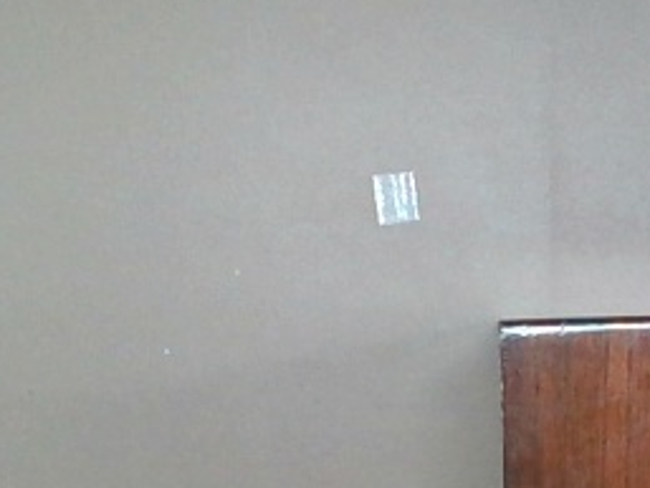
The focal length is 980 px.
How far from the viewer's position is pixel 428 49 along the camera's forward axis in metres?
0.60

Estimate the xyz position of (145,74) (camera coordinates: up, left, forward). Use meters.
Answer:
(0.097, 0.103, 0.626)

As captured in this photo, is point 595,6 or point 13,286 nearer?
point 595,6

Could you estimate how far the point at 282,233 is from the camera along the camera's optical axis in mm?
606

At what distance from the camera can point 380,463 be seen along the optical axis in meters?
0.59

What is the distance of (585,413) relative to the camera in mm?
367

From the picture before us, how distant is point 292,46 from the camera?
24.13 inches

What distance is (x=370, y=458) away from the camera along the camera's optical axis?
0.59 meters

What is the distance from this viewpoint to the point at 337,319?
1.958ft

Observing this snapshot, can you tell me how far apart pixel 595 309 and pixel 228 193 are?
0.23 m

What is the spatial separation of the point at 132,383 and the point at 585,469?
1.078 ft

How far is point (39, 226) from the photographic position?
2.067ft

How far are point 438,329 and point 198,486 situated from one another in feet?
0.57

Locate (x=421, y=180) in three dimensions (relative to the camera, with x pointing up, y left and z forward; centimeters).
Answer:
(3.7, -5.8, 59.5)

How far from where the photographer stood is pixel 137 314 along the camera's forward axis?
61.6cm

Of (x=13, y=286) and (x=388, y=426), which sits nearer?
(x=388, y=426)

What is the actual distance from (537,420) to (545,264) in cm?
22.2

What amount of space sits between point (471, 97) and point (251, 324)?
18.9cm

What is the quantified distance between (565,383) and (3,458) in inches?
15.40

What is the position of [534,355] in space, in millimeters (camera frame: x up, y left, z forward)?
(-43, -81, 372)
